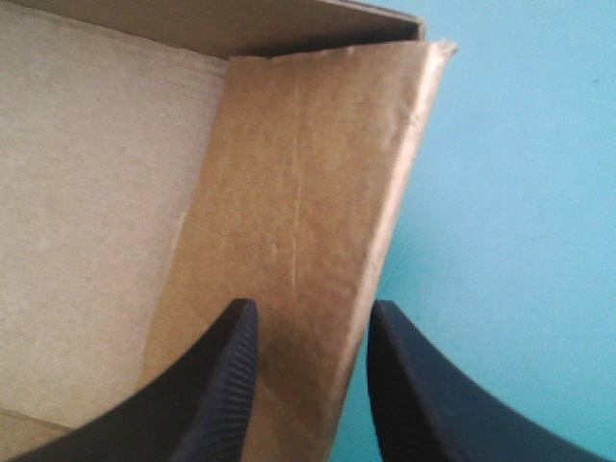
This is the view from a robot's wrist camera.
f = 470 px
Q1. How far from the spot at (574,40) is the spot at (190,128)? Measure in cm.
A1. 16 centimetres

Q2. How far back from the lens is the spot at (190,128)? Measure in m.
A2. 0.19 metres

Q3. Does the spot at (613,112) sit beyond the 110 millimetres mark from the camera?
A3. yes

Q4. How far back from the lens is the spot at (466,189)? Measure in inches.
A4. 8 inches

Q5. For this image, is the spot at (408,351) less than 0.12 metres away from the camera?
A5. yes

